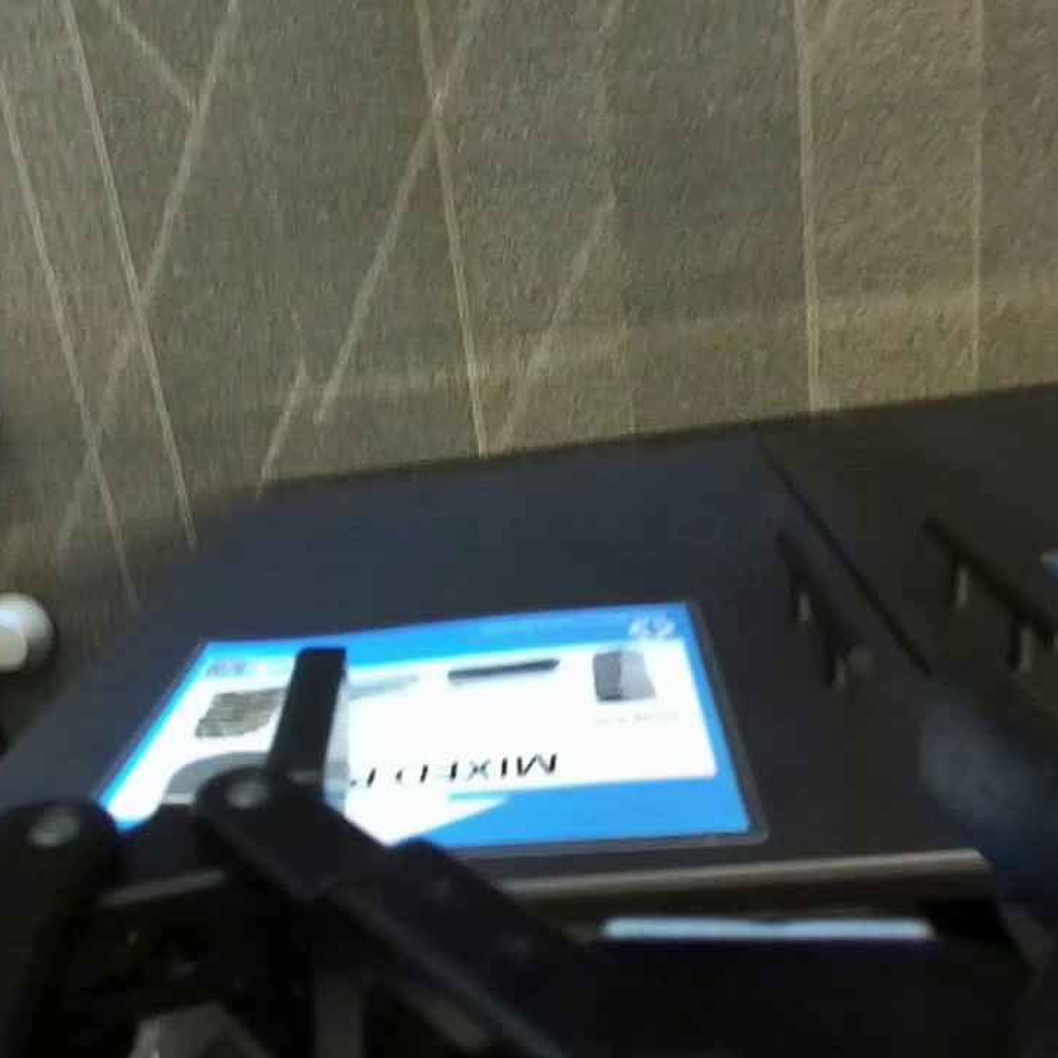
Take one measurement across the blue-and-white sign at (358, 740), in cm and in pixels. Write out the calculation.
Actual size ≈ 28.3 cm
Opposite edges: (128, 755), (719, 718)
Size in the image = √((719 − 128)² + (755 − 718)²) = 592 px
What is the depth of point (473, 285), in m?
0.985
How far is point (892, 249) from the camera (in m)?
0.934
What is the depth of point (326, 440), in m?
1.054
